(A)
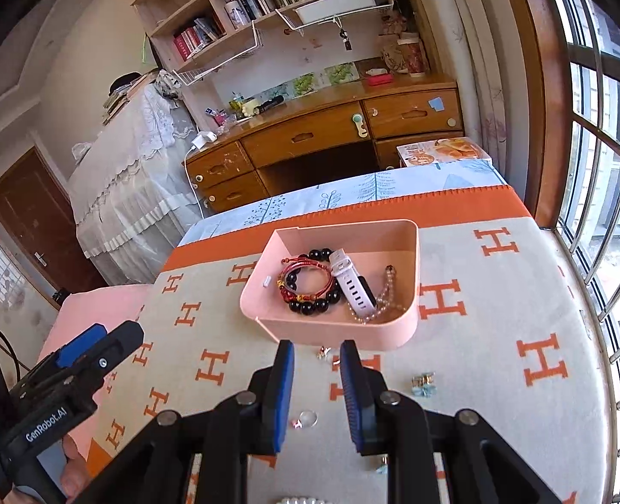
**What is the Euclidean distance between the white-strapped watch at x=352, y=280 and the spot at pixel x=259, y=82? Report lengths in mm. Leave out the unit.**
1444

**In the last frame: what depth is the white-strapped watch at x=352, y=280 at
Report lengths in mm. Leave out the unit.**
214

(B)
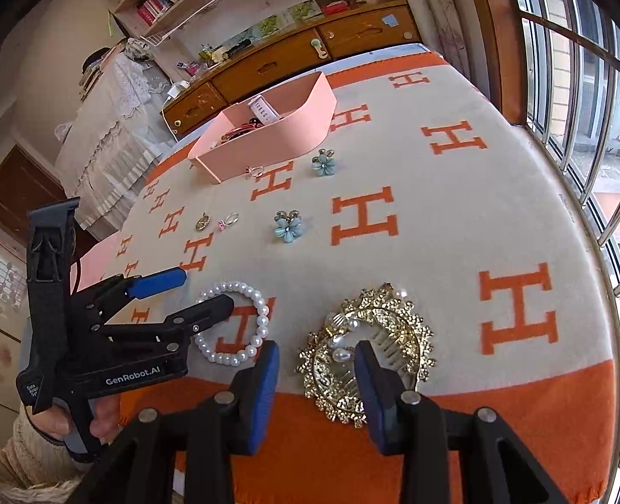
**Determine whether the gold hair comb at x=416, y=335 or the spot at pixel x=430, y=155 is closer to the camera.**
gold hair comb at x=416, y=335

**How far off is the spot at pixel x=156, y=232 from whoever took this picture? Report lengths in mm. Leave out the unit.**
339

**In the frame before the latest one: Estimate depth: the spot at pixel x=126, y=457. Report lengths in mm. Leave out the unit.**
40

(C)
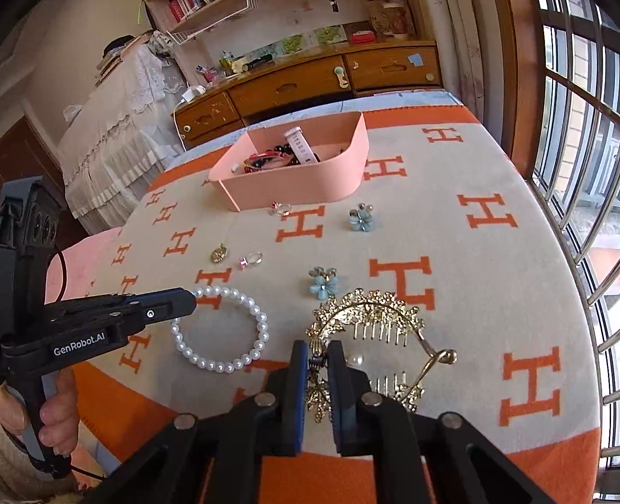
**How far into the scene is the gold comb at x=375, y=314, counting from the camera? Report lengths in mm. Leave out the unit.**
133

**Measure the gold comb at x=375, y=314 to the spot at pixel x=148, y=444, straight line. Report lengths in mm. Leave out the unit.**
119

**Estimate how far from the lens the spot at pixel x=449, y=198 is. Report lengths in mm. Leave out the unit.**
212

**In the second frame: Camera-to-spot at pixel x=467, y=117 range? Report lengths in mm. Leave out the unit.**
188

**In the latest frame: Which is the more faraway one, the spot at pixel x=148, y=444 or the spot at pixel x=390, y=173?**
spot at pixel x=390, y=173

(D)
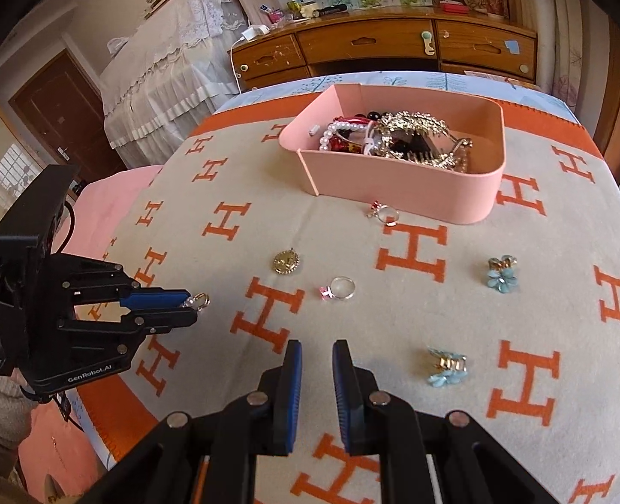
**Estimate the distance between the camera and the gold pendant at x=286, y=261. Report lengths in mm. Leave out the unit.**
190

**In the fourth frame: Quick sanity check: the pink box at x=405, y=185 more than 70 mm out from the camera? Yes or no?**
Yes.

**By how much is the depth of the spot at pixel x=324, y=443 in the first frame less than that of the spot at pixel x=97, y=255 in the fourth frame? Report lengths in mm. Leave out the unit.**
459

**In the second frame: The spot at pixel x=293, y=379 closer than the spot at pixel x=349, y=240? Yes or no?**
Yes.

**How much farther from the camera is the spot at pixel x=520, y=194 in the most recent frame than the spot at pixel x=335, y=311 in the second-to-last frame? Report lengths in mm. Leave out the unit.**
21

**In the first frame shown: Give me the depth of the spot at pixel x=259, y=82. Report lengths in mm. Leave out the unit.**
1226

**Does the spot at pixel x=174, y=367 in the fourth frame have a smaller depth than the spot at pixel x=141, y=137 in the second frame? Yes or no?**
Yes.

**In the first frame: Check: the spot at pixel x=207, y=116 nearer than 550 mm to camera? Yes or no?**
No.

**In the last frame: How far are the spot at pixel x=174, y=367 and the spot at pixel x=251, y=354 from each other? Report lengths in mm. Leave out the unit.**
74

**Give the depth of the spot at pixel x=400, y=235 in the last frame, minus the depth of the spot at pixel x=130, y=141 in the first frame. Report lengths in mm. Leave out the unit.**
-924

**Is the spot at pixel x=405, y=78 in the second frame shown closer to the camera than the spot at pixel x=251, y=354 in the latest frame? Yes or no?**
No.

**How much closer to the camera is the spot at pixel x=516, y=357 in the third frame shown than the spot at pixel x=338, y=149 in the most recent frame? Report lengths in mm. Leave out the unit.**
107

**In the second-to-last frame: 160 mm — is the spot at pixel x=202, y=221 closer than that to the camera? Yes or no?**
No.

